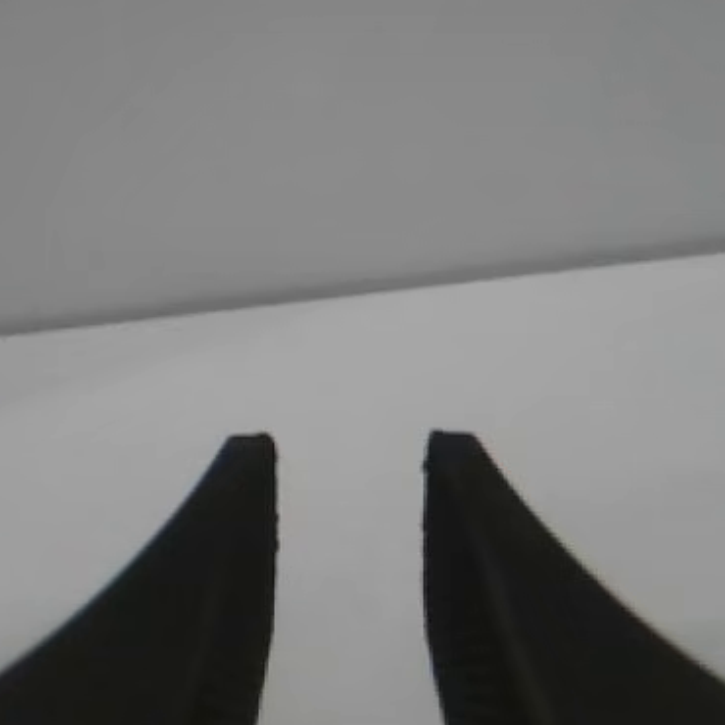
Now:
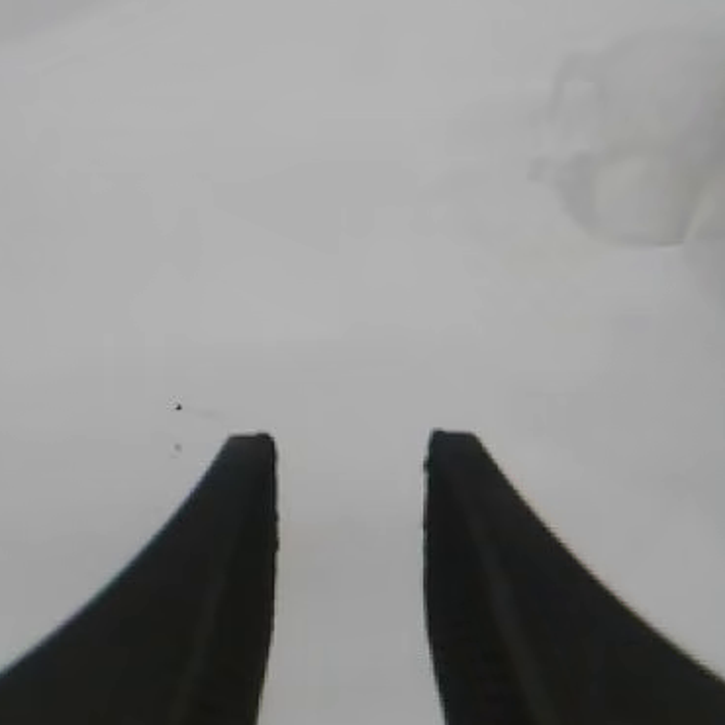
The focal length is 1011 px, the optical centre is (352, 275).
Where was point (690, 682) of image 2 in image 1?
on the gripper
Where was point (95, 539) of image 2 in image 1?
out of view
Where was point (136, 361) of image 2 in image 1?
out of view
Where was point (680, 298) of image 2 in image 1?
out of view
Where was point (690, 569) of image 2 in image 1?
out of view
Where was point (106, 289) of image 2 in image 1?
out of view
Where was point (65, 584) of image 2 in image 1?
out of view
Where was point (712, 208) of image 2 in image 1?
out of view
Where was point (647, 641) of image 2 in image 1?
on the gripper
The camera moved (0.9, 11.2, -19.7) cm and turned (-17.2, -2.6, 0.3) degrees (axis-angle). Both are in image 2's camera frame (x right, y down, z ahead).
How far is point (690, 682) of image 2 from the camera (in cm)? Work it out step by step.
Match in image 1: it moves with the camera, so can't triangulate
Depth by eye ≈ 7.3 cm
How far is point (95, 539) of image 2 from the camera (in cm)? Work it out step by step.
Match in image 1: out of view, so can't triangulate
Depth by eye ≈ 40.9 cm
